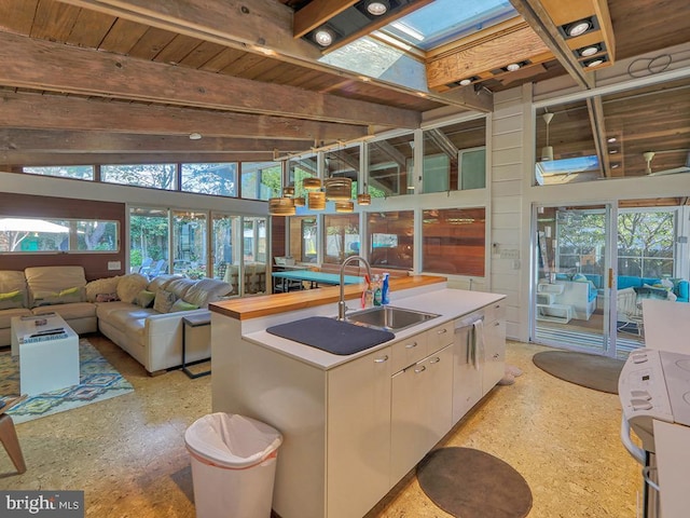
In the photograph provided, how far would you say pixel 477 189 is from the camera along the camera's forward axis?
5.14 m

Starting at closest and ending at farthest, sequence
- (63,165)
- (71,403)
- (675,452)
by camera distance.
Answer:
(675,452)
(71,403)
(63,165)

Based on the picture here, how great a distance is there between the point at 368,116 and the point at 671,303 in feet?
12.1

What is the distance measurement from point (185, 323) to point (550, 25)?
13.3ft

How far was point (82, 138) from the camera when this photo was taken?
170 inches

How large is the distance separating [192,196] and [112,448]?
5.86m

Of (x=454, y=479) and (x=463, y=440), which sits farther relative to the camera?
(x=463, y=440)

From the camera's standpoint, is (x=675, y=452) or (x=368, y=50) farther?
(x=368, y=50)

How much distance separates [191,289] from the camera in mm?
4480

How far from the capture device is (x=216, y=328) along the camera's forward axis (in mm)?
2096

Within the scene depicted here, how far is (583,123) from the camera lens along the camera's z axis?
4426mm

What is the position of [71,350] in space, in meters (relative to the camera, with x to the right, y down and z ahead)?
(-2.68, 0.89, 3.31)

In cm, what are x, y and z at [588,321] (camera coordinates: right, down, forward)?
(325, 83, 452)

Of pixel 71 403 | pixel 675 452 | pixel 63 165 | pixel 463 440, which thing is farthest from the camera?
pixel 63 165

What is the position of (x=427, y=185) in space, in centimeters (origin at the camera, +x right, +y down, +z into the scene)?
(142, -127, 580)

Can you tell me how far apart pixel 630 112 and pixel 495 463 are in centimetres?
446

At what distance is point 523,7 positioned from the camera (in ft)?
6.53

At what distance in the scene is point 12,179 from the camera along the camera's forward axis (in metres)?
5.35

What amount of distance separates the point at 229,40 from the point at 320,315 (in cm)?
193

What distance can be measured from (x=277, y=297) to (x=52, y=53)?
7.73ft

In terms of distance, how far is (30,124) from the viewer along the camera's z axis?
10.4ft

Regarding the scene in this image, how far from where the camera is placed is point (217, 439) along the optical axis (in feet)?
5.50
